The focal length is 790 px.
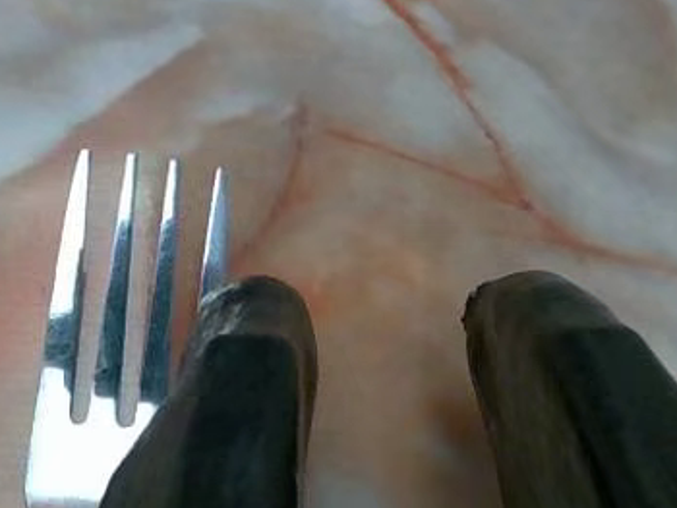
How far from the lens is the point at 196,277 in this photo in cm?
11.6

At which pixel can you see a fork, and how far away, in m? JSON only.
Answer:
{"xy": [117, 364], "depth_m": 0.104}

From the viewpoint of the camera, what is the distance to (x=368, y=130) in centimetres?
14.7

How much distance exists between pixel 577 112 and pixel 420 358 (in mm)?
76

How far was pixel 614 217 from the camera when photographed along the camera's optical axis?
153 mm

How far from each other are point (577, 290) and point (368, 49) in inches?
3.11

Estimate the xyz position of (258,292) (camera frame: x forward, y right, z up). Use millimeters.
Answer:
(104, -11, -5)

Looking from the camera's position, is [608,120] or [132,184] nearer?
[132,184]

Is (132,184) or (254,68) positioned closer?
(132,184)

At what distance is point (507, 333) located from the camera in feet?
0.322

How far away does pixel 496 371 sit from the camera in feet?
0.342

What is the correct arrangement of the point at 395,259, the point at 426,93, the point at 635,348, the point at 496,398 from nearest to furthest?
the point at 635,348 < the point at 496,398 < the point at 395,259 < the point at 426,93

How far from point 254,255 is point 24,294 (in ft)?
0.114

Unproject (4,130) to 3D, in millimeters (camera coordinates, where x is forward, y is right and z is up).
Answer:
(123, -53, 20)

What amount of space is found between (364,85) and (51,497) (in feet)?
0.316

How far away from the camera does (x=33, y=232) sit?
0.113 meters

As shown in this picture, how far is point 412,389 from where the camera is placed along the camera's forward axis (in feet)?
0.381

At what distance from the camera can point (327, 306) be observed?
121 mm
